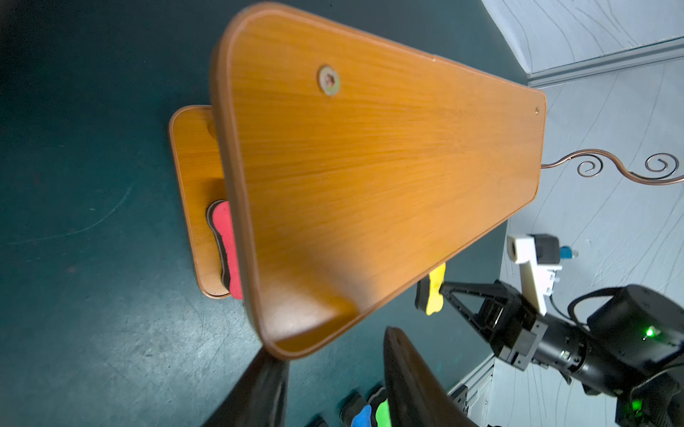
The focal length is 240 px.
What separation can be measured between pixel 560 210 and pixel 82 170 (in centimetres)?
84.8

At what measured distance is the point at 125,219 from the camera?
0.154 metres

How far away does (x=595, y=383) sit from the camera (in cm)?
26.0

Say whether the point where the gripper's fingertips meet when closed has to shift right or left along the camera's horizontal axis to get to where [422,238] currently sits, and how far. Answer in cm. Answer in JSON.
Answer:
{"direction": "right", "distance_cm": 3.8}

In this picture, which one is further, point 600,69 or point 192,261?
point 600,69

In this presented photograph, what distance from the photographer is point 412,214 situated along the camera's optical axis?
4.01 inches

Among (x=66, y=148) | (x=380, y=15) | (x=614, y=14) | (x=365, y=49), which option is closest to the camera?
(x=365, y=49)

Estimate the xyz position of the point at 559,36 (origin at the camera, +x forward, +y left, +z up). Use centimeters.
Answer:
(51.1, -47.5, 34.2)

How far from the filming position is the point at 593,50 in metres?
0.538

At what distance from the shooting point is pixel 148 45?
0.151 meters

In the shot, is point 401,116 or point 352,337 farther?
point 352,337

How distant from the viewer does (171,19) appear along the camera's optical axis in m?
0.157

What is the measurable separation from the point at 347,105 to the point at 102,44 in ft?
0.538

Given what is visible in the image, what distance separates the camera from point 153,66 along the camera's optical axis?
0.154m

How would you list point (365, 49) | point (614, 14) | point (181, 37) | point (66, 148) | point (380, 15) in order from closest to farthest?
point (365, 49), point (66, 148), point (181, 37), point (380, 15), point (614, 14)

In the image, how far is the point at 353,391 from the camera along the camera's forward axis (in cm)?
31.6

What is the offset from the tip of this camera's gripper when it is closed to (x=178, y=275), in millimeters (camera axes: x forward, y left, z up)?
(80, 117, 3)

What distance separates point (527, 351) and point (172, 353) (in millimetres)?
352

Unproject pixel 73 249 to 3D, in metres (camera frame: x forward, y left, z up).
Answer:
(0.140, 0.156, -0.023)

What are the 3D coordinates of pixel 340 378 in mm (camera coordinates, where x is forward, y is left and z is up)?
(297, -3, -199)

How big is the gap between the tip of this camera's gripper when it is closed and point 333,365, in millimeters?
229

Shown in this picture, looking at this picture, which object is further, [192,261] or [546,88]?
[546,88]

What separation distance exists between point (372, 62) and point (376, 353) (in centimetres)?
35.1

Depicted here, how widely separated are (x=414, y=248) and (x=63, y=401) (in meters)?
0.225

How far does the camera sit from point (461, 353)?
1.775 ft

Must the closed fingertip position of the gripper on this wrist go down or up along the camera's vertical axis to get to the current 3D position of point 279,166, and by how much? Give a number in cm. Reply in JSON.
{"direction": "up", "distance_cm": 6.0}

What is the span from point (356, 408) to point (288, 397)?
105 millimetres
